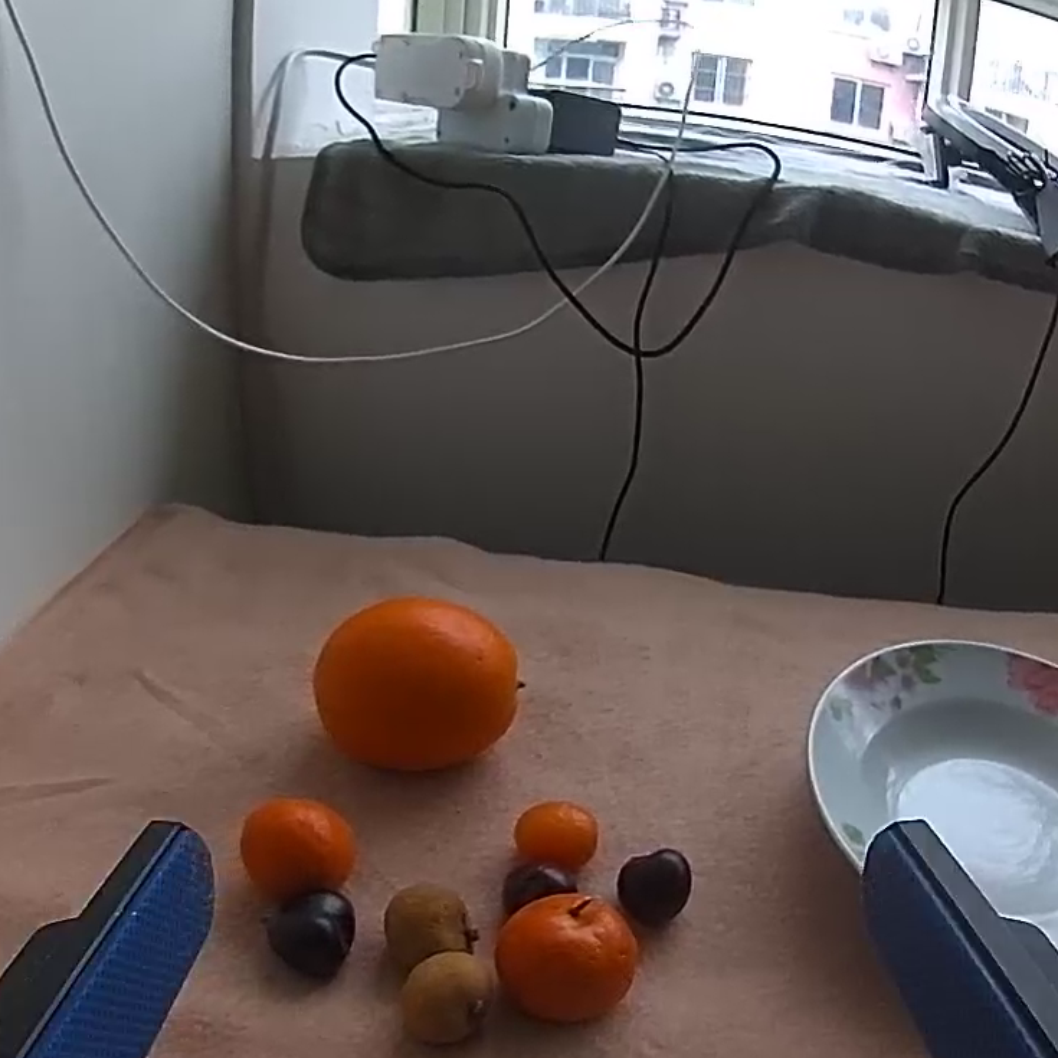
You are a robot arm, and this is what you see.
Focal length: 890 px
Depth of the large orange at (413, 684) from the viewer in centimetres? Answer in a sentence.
By my estimate, the large orange at (413, 684) is 30.8 centimetres from the camera.
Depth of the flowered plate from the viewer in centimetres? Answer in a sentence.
By my estimate, the flowered plate is 32.1 centimetres from the camera.
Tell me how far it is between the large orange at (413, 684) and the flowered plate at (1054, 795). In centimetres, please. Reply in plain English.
Straight-line distance, the large orange at (413, 684) to the flowered plate at (1054, 795): 26.8 centimetres.
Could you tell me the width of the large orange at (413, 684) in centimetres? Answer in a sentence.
Width-wise, the large orange at (413, 684) comes in at 7.6 centimetres.
